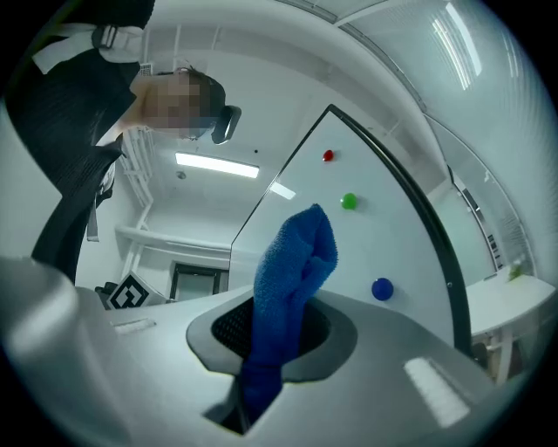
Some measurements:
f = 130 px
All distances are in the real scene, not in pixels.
- point-to-point distance pixel <279, 333>–pixel <266, 160>: 214.7 centimeters.
- cloth (x, y): <292, 271>
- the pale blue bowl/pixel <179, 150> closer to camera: No pale blue bowl in view.
